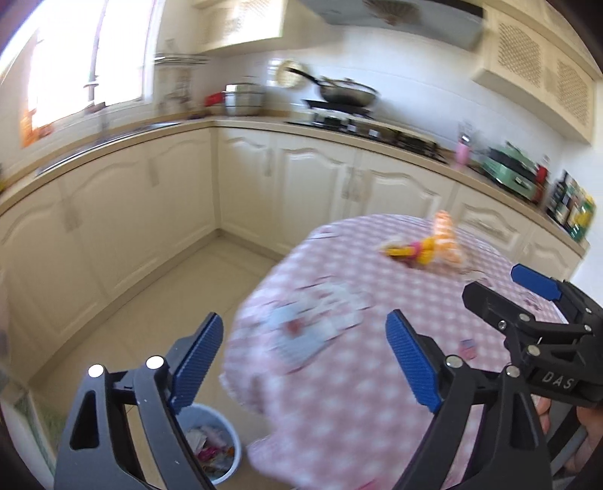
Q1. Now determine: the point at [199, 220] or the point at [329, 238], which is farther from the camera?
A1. point at [199, 220]

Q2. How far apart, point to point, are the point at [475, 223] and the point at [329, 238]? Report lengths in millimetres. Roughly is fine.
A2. 755

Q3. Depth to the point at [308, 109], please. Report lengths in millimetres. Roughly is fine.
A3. 995

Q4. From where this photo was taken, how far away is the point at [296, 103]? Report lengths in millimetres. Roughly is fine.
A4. 1354

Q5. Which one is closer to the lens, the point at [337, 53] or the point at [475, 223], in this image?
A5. point at [475, 223]

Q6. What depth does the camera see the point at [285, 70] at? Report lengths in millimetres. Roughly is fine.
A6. 1238

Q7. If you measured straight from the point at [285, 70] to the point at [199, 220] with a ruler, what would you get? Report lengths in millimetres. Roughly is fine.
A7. 1170

